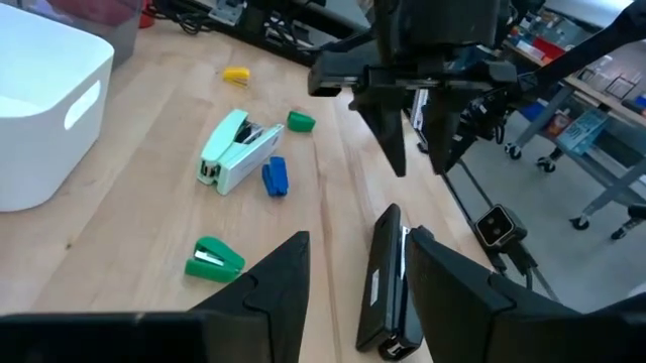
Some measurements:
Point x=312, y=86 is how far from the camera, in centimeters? 27 centimeters
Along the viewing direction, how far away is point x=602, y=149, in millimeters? 3266 millimeters
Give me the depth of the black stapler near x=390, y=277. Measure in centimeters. 26 centimeters
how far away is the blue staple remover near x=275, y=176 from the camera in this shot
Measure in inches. 13 inches
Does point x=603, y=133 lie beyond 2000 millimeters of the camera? Yep
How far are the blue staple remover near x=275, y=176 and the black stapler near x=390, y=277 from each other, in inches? 6 inches
